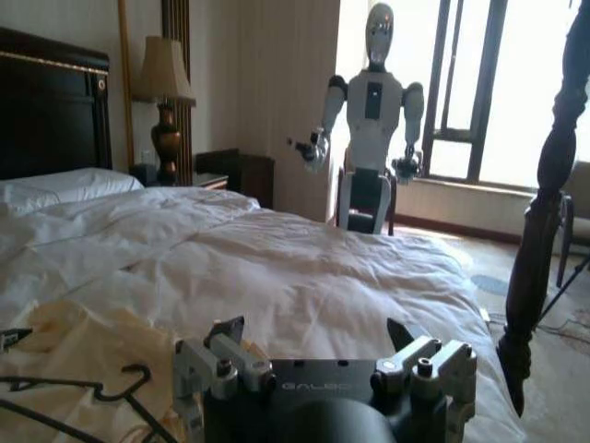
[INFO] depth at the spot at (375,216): 68.4 inches.
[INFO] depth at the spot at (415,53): 154.6 inches.
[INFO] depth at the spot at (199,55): 111.2 inches.
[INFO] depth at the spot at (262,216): 59.2 inches.
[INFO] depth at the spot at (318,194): 131.9 inches.
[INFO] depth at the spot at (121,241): 38.7 inches.
